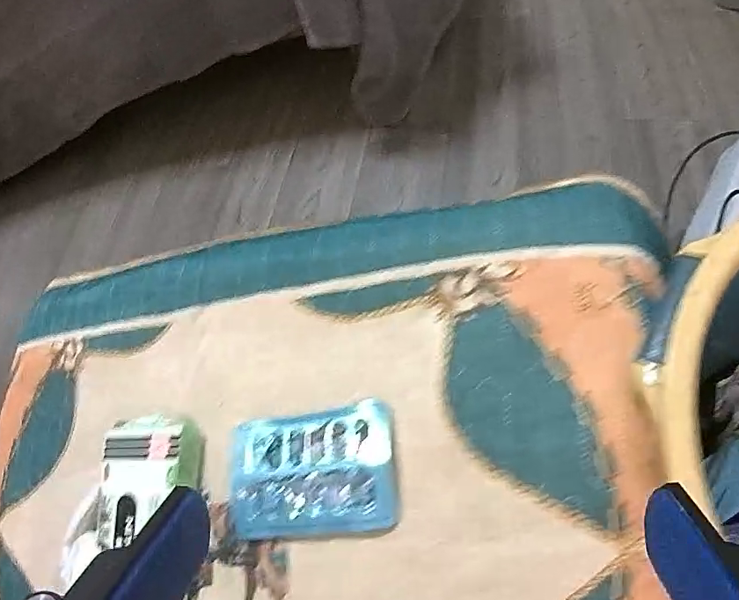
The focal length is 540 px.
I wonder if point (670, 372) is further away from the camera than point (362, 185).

No

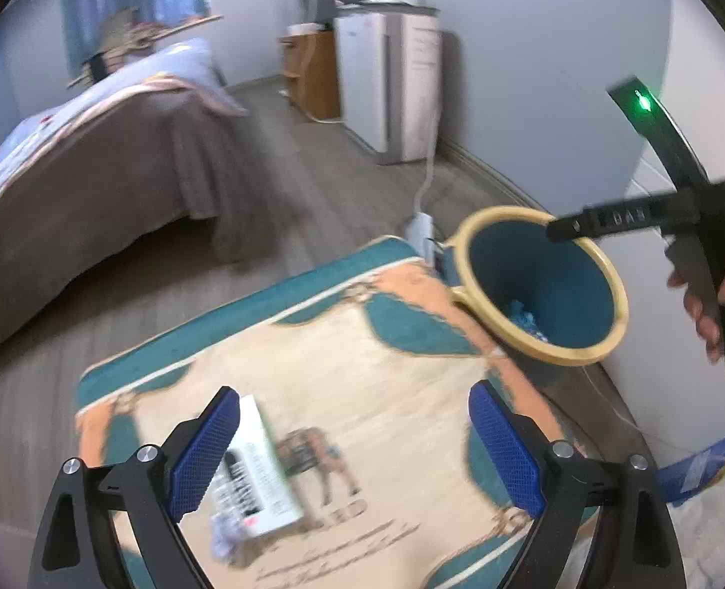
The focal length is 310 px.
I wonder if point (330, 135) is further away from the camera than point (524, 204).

Yes

